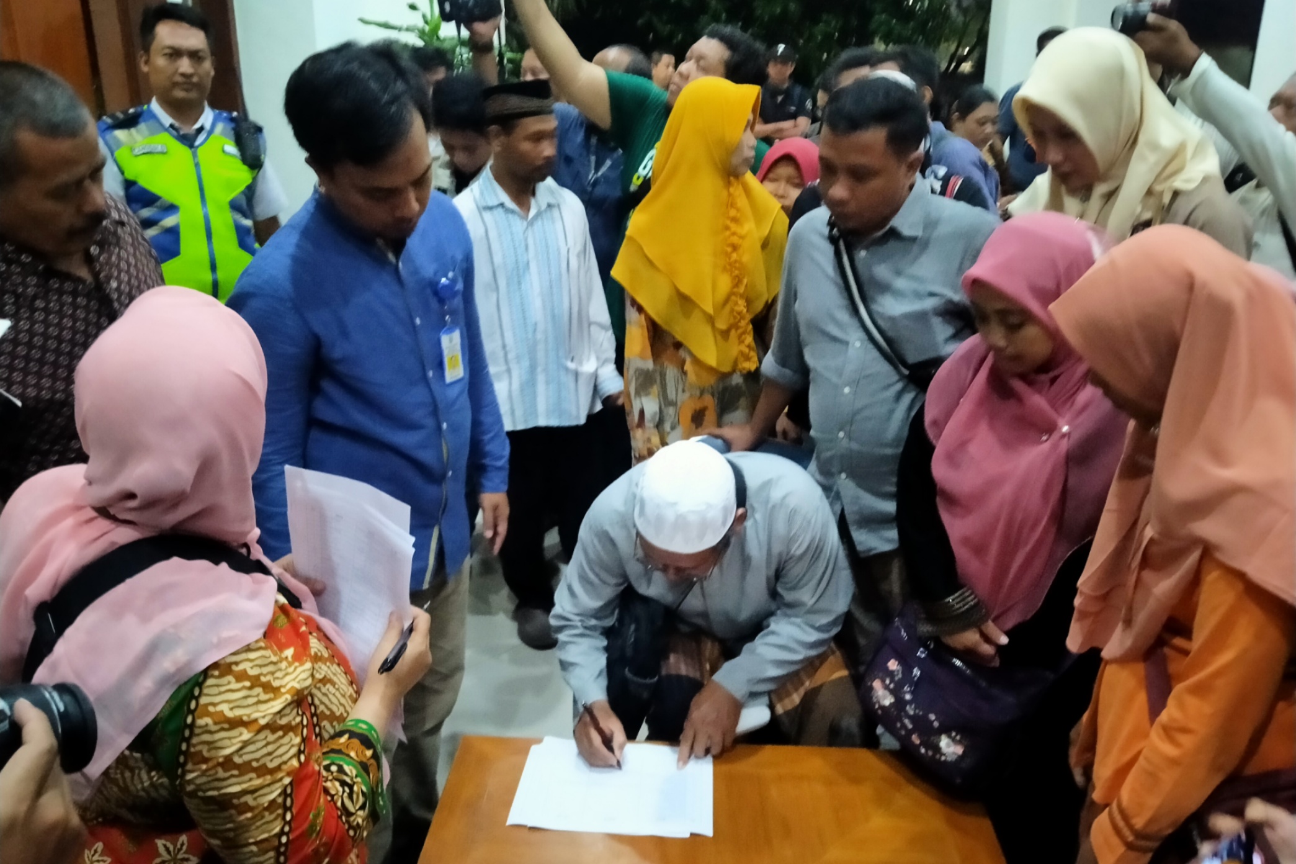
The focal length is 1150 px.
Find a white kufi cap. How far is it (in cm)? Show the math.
Location: (686, 498)
Endpoints: (670, 552), (701, 444)
Span in pixels = √((701 − 670)² + (552 − 444)²) = 112 px
True span ≈ 19.3 cm
Depth = focal length × true span ÷ span in pixels = 1150 × 19.3 ÷ 112 = 198.2 cm
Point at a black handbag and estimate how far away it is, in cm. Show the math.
Location: (953, 701)
Endpoints: (878, 724), (1074, 659)
Span in pixels = √((1074 − 878)² + (724 − 659)²) = 206 px
True span ≈ 34.5 cm
Depth = focal length × true span ÷ span in pixels = 1150 × 34.5 ÷ 206 = 192.6 cm
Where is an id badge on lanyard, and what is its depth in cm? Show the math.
Location: (451, 331)
Endpoints: (448, 275), (453, 383)
Span in pixels = √((453 − 448)² + (383 − 275)²) = 108 px
True span ≈ 19.7 cm
Depth = focal length × true span ÷ span in pixels = 1150 × 19.7 ÷ 108 = 209.8 cm
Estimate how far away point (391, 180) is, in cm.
183.1
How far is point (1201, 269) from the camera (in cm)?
147.6
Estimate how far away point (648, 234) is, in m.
2.769
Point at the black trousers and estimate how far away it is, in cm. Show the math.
Location: (551, 497)
Endpoints: (517, 603), (600, 411)
Span in pixels = √((600 − 517)² + (603 − 411)²) = 209 px
True span ≈ 61.0 cm
Depth = focal length × true span ÷ span in pixels = 1150 × 61.0 ÷ 209 = 335.6 cm
